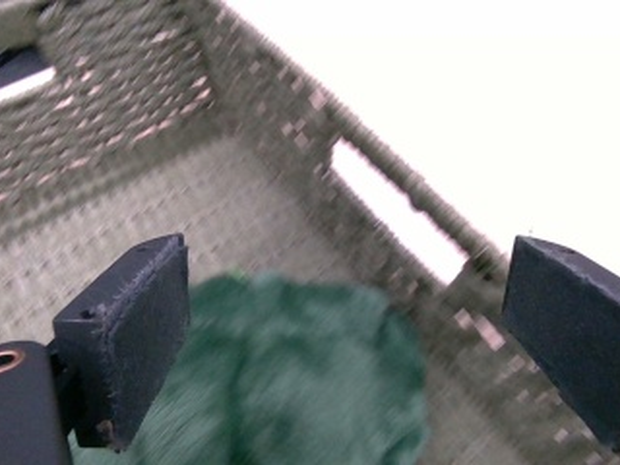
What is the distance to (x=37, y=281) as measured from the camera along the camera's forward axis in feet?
0.844

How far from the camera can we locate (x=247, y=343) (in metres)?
0.210

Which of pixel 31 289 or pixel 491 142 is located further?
pixel 491 142

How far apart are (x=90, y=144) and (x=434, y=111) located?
0.258 meters

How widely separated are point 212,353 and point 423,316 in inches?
4.28

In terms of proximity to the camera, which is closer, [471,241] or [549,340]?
[549,340]

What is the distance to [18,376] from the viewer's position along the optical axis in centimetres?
5.8

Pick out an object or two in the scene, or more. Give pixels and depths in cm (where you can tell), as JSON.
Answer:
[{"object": "basket", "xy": [192, 194], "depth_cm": 28.5}, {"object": "green cloth", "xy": [287, 378]}]

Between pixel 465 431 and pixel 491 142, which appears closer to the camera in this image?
pixel 465 431

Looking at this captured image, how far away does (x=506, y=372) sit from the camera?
0.183 metres

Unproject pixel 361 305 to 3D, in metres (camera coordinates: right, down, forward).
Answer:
(0.028, 0.040, 0.229)

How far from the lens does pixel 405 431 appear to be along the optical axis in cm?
19.9

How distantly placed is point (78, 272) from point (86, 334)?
0.225 meters

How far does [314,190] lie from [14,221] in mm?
202

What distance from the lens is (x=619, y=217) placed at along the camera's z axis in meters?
0.284

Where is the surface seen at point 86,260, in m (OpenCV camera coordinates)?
(-0.141, 0.018, 0.264)

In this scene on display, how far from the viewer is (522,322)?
0.092 m

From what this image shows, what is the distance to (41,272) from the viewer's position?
26.0cm
